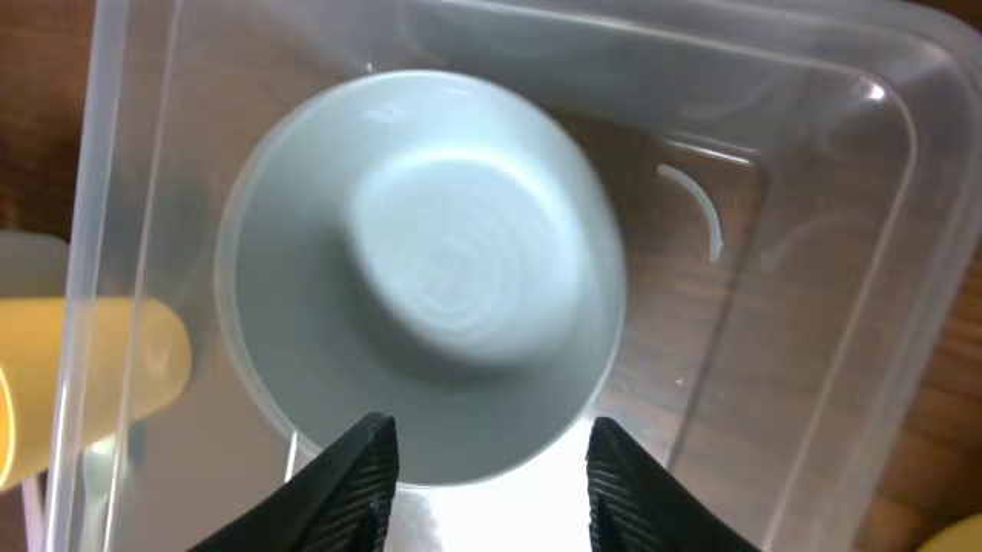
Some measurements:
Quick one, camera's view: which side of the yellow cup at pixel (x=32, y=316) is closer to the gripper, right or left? Right
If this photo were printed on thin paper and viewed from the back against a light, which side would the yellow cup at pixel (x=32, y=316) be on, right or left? Right
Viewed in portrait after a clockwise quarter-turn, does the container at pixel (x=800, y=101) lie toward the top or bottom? Bottom
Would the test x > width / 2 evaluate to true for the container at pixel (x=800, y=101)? Yes
